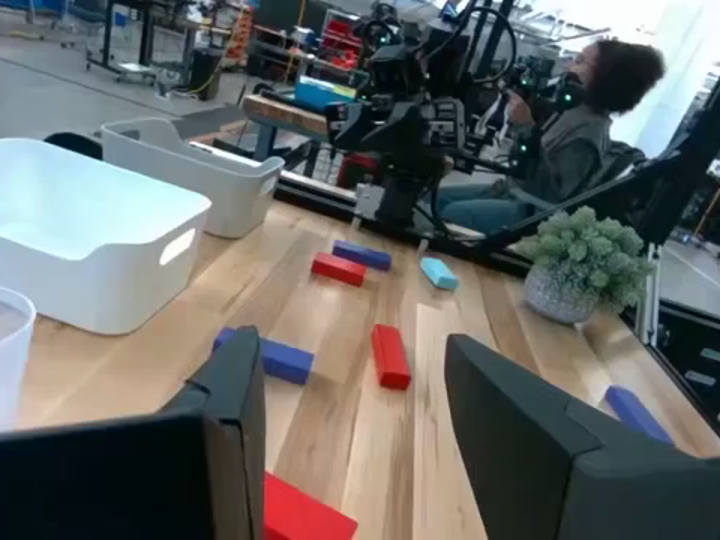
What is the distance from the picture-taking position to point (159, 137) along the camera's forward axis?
0.647 meters

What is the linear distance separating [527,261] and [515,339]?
261 mm

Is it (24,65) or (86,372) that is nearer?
(86,372)

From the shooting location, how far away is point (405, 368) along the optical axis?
0.406m

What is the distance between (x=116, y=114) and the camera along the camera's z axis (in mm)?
3782

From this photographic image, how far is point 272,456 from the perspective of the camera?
299mm

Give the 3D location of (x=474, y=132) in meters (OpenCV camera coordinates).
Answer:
(0.137, -0.164, 0.586)

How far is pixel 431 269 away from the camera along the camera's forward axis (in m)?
0.643

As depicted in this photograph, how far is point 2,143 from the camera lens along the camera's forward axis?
413 mm

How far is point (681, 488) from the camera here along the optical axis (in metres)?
0.041

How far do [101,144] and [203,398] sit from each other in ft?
2.040

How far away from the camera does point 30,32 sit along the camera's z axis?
4.986m

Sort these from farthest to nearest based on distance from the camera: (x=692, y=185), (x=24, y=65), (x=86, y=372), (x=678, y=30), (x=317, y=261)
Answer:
(x=24, y=65)
(x=678, y=30)
(x=692, y=185)
(x=317, y=261)
(x=86, y=372)

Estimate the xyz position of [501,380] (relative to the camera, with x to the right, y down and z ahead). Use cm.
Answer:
(2.3, 1.8, 7.8)

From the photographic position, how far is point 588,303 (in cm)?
58.3

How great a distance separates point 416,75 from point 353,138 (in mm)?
101

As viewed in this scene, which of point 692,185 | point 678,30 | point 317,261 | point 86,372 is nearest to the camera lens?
point 86,372

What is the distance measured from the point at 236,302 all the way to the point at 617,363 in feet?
1.454

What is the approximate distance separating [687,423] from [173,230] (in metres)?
0.521

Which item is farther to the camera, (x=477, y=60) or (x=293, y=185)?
(x=293, y=185)

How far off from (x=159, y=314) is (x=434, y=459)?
9.63 inches

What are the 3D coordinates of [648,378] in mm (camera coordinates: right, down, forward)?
(331, 125, 560)

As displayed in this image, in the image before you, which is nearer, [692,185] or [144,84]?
[692,185]
